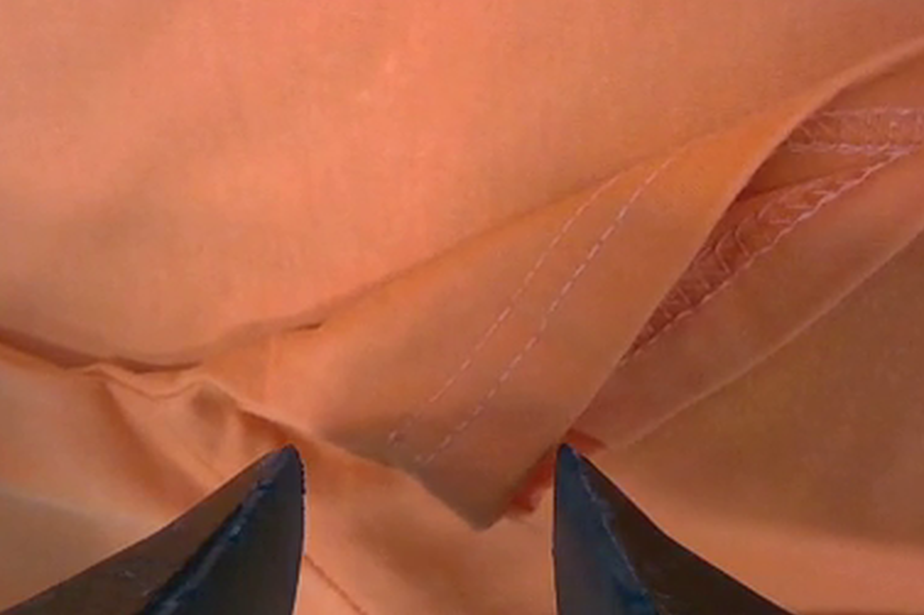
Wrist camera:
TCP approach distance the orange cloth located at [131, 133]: 4.9 cm
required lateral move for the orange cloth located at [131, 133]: left
